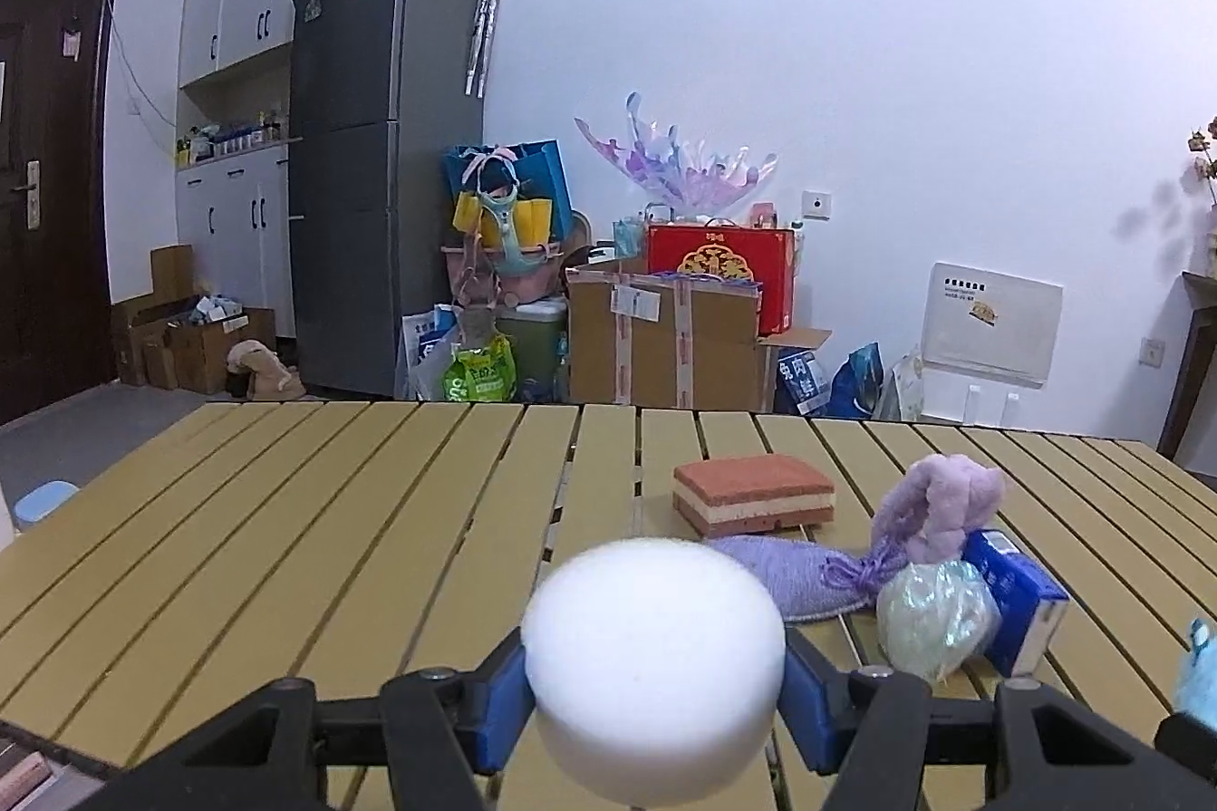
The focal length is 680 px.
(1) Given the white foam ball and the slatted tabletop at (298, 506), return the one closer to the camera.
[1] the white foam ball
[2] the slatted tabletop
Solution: 1
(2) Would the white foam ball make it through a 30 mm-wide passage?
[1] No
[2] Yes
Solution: 1
